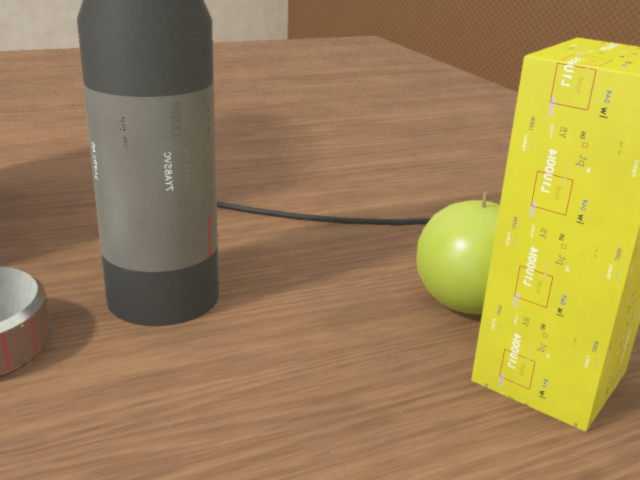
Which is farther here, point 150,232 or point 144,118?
point 150,232

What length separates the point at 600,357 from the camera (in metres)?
0.37

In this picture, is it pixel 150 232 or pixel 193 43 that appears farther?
pixel 150 232

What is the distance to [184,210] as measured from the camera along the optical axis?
43.5 cm

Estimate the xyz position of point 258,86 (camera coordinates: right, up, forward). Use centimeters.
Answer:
(-8.8, 21.9, 102.6)

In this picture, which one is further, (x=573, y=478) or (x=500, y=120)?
(x=500, y=120)

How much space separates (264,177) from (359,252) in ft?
0.58

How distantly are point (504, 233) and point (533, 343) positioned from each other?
0.207 ft

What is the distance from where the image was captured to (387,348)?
0.45 m

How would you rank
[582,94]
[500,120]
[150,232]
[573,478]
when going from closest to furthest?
[582,94] < [573,478] < [150,232] < [500,120]

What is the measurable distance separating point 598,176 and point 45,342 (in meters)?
0.32

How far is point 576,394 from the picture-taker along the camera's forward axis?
0.38 meters

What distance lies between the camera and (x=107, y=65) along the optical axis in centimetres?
39.2

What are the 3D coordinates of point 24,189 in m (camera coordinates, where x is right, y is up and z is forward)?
(-0.270, 0.046, 0.655)

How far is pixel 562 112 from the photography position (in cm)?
33.7

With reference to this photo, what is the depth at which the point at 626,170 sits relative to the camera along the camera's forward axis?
0.33 metres

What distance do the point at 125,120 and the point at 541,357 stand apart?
26.4 cm

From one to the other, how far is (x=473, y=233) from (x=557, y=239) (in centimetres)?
9.6

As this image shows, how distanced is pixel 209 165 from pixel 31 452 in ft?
0.62

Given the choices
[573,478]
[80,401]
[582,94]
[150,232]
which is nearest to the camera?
[582,94]

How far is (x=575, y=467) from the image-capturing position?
36.3 centimetres

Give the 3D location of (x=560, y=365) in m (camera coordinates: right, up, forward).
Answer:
(0.128, -0.067, 0.382)

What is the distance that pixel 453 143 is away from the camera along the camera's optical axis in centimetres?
82.7
